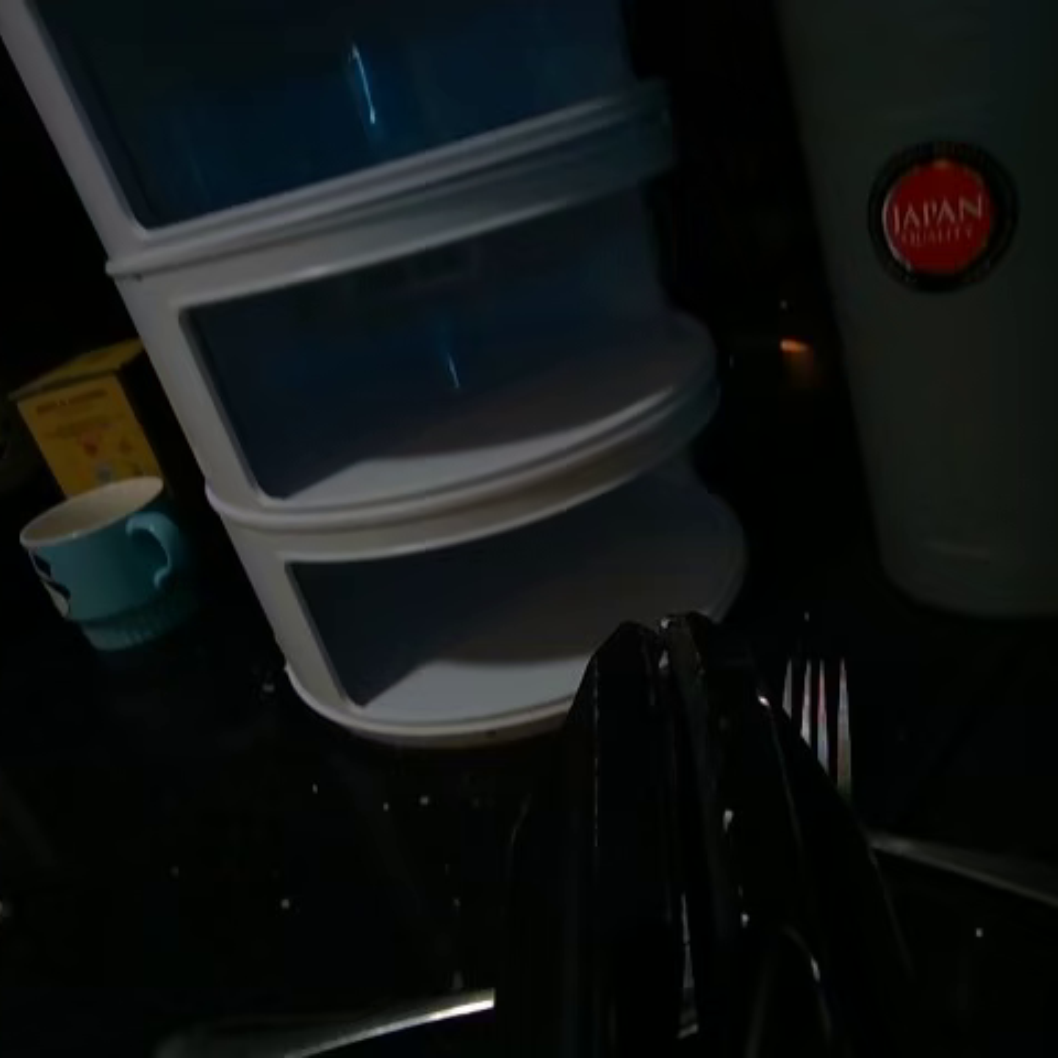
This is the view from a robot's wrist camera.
(1) how wide would u say the blue mug at <106, 560> is
Measure in centimeters.
Solution: About 8.4 centimetres
(2) Now determine: the blue mug at <106, 560> or the fork at <821, 713>, which is farther from the camera?
Solution: The blue mug
